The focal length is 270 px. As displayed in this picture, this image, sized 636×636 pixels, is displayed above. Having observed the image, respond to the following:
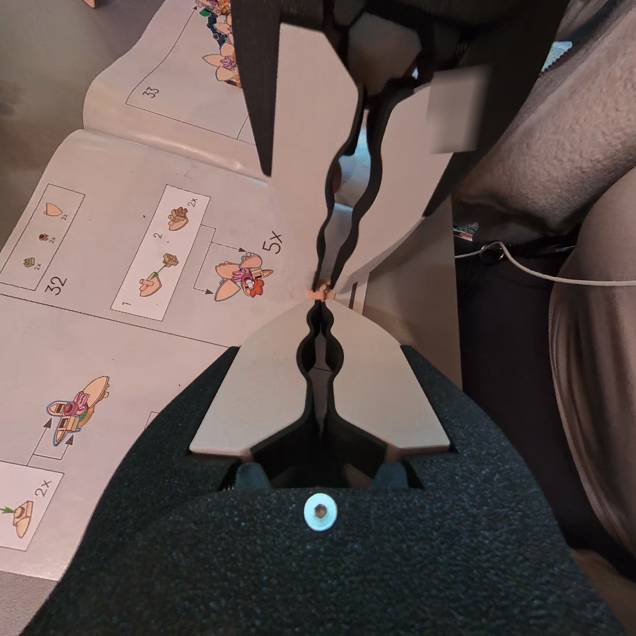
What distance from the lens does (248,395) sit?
0.255 ft

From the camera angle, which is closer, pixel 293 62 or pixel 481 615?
pixel 481 615

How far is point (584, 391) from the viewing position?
0.571ft

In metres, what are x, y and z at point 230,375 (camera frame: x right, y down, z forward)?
(-0.027, 0.018, 0.085)

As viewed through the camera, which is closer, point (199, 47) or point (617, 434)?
point (617, 434)

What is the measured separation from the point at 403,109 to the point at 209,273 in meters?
0.11

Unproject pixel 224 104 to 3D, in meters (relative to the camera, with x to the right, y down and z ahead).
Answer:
(-0.059, -0.133, 0.174)

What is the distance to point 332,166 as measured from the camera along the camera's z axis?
10.0 cm

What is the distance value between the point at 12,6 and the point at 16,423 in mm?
252

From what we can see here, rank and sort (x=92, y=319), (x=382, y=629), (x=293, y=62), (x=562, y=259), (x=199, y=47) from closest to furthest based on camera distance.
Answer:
(x=382, y=629) → (x=293, y=62) → (x=92, y=319) → (x=199, y=47) → (x=562, y=259)

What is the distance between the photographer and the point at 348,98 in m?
0.09

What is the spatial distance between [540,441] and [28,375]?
0.30 metres

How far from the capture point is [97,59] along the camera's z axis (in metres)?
0.17

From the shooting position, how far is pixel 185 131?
0.16 meters

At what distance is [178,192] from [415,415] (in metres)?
0.16

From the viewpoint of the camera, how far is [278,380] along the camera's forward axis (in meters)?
0.08

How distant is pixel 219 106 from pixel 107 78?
6.1 cm

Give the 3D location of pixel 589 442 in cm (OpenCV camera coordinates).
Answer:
(17.1, 7.8, 17.1)

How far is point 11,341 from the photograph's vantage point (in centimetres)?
12.3

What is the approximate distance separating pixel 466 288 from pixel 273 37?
0.25 meters

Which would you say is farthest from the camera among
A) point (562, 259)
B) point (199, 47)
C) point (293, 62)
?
point (562, 259)

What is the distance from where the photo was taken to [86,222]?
143 mm

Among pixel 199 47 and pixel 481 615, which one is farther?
pixel 199 47
